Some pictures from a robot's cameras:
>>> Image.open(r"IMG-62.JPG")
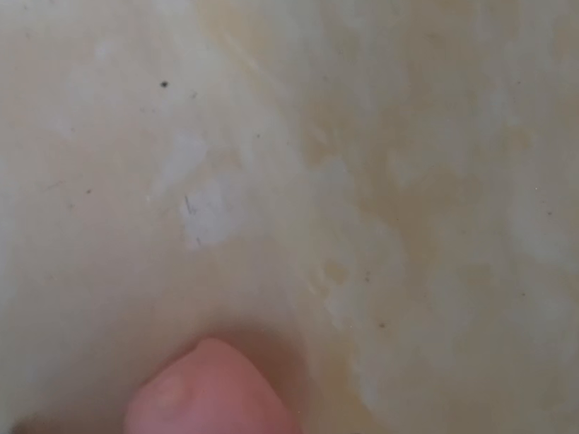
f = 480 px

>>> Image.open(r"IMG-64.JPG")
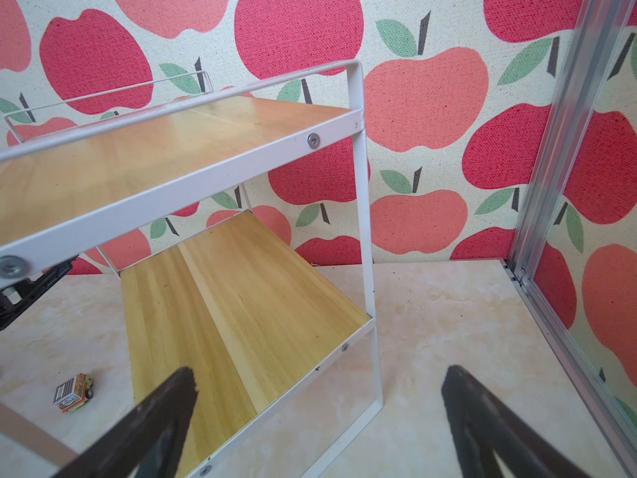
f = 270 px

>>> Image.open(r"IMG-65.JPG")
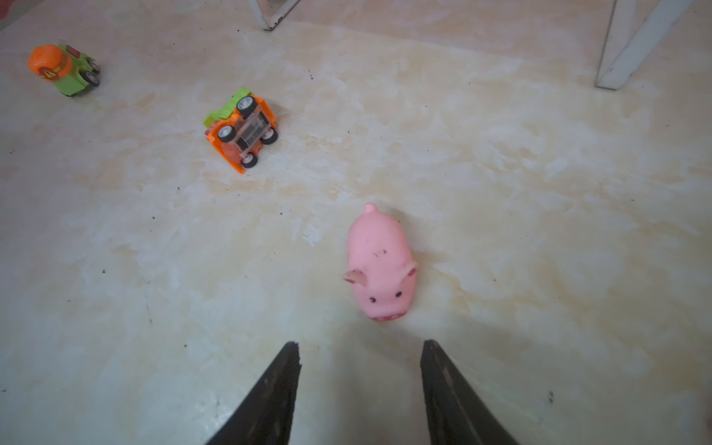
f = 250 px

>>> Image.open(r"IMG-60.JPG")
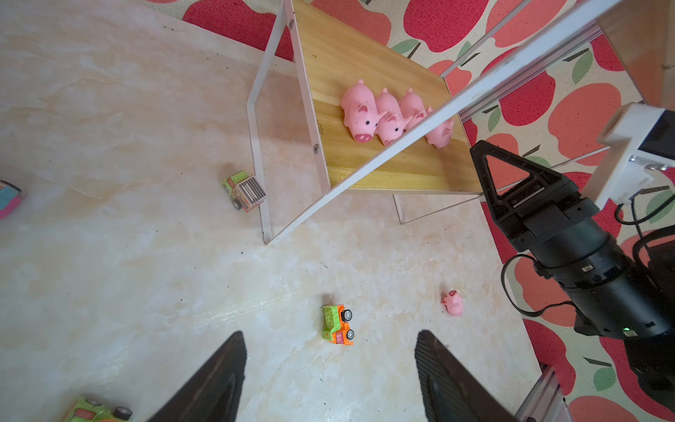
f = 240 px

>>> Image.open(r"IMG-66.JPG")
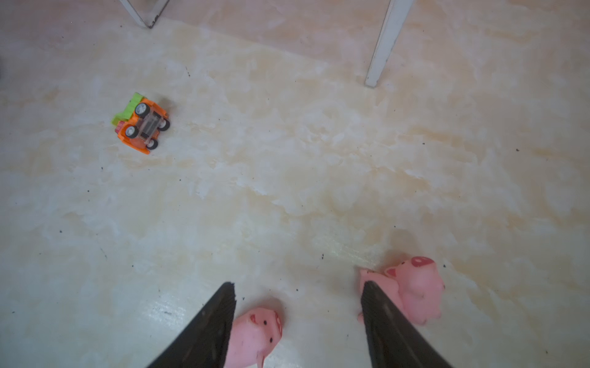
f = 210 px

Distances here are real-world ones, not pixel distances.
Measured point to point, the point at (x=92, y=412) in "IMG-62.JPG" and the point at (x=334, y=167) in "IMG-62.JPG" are 2.8 inches apart.
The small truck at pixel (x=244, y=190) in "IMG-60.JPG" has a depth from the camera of 10.9 inches.
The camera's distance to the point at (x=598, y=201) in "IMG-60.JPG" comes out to 8.1 inches.
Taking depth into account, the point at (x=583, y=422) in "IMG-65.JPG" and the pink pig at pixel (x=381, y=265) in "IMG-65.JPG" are 3.8 inches apart.
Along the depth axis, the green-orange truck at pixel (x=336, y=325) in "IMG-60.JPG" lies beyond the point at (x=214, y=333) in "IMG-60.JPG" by 2.1 inches.
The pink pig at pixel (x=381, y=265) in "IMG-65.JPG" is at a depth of 4.2 inches.
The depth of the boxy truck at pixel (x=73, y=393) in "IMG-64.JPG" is 15.6 inches.
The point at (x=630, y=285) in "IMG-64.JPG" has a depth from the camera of 12.5 inches.
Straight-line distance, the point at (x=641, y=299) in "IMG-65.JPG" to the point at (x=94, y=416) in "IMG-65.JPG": 10.4 inches.
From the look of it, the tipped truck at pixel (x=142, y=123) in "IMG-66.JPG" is 7.8 inches from the camera.
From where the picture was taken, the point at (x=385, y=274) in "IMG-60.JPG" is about 16.1 inches away.
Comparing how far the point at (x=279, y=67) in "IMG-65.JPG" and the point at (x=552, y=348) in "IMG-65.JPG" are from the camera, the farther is the point at (x=279, y=67) in "IMG-65.JPG".
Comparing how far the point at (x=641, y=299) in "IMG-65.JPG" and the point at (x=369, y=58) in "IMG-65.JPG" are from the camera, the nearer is the point at (x=641, y=299) in "IMG-65.JPG".
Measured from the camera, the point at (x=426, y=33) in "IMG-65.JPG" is 8.2 inches away.
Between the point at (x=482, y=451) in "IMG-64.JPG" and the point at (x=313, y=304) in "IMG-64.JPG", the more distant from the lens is the point at (x=313, y=304) in "IMG-64.JPG".
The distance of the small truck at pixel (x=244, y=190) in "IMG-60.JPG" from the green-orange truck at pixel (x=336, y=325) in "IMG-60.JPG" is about 7.7 inches.
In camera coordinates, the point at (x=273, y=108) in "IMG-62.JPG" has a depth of 3.8 inches.
